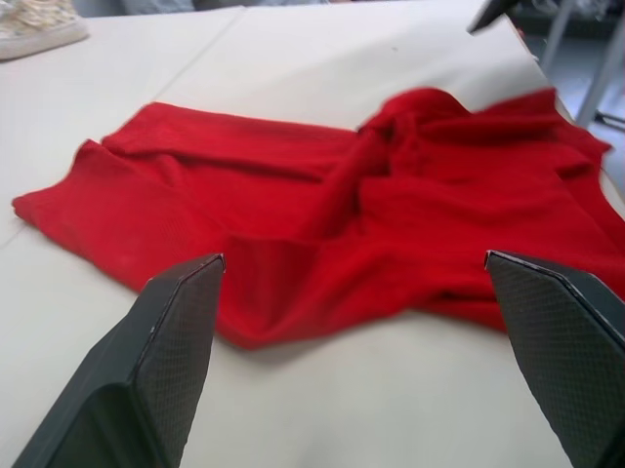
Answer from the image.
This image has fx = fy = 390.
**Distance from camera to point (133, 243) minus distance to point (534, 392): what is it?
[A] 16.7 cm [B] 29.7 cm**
A

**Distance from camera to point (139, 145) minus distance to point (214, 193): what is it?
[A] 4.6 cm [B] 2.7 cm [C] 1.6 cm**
A

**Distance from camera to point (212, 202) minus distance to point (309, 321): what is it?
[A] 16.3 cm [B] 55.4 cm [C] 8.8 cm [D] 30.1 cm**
C

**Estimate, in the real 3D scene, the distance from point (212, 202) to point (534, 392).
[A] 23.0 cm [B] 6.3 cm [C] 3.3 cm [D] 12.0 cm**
A

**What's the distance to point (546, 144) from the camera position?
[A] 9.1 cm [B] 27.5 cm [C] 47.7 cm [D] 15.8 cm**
B

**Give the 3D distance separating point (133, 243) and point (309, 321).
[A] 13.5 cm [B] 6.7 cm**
A

